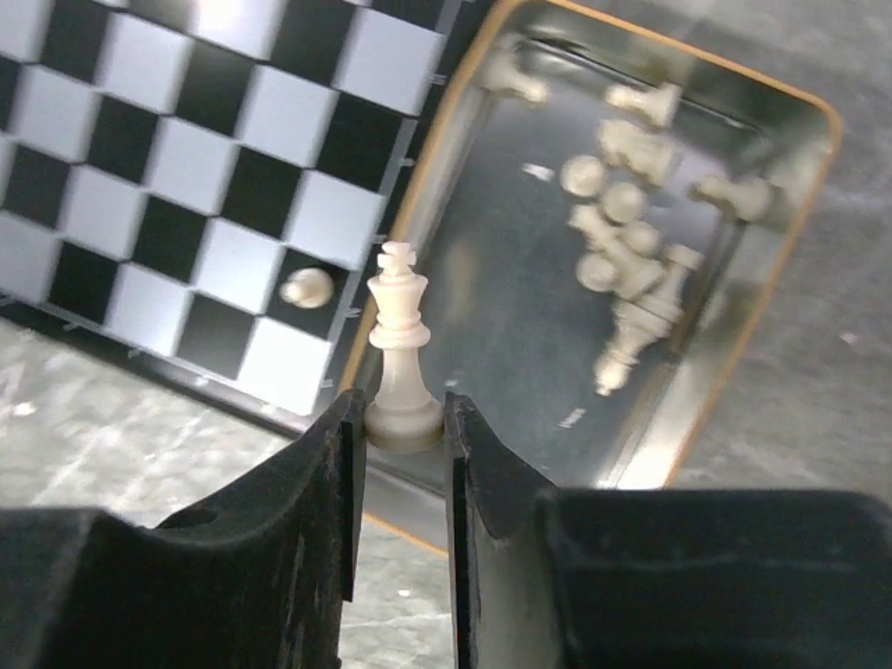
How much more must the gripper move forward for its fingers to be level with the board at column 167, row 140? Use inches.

Roughly 5.4in.

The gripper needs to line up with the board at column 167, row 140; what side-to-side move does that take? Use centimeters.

Around 10.3cm left.

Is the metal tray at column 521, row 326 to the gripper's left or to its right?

It's right for the metal tray at column 521, row 326.

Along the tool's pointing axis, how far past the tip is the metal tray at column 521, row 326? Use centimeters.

Roughly 8.4cm.

